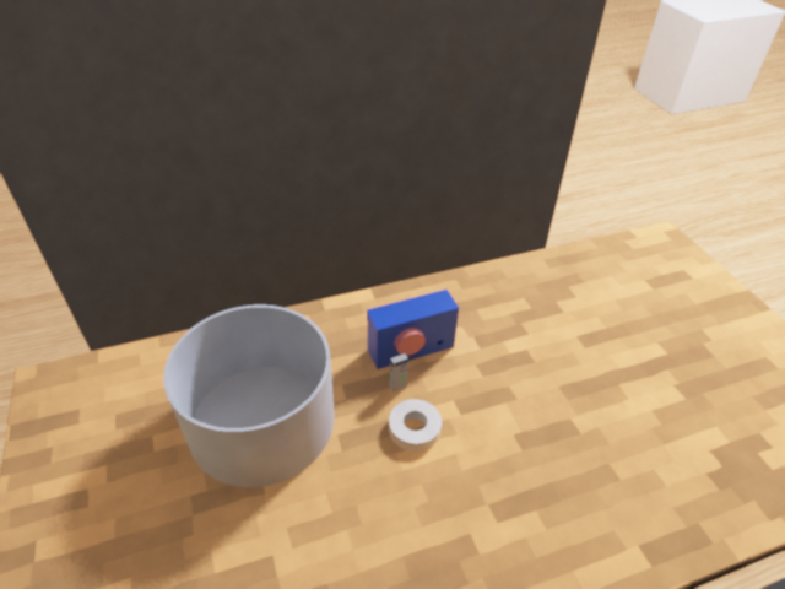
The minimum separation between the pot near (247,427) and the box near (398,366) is 8.4 cm.
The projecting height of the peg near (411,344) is 1.2 cm.
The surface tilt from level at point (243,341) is 89 deg.
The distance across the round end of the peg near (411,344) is 4.2 cm.
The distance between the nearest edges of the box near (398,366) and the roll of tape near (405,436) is 3.3 cm.
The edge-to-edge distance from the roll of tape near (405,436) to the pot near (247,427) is 7.4 cm.
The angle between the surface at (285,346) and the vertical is 1 deg.
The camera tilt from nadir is 47 deg.
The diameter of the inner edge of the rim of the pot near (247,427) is 18.7 cm.
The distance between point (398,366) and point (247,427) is 23.1 cm.
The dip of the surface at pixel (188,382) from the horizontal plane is 89 deg.
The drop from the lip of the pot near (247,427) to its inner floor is 12.0 cm.
